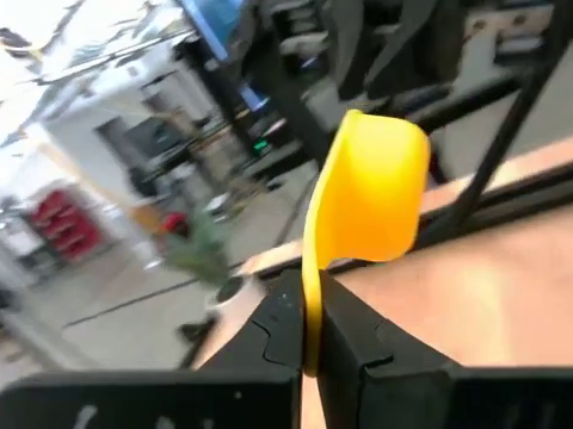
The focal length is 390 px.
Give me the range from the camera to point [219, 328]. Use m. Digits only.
0.781

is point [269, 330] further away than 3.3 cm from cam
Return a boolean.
True

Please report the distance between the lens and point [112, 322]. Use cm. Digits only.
390.8

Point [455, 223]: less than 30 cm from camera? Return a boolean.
False

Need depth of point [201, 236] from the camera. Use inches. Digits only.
26.8

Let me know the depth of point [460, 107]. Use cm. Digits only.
90.9

